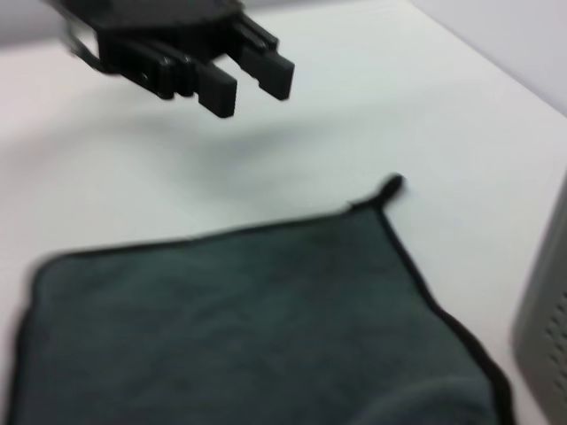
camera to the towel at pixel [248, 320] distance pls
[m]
Close to 0.367m.
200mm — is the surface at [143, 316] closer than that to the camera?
nope
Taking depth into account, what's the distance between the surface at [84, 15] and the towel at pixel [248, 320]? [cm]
Roughly 23.2cm in a straight line.
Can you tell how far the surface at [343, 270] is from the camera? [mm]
Its depth is about 404mm.
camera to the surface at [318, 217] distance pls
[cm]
I'd say 45.0cm.
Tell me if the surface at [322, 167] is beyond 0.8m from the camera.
nope
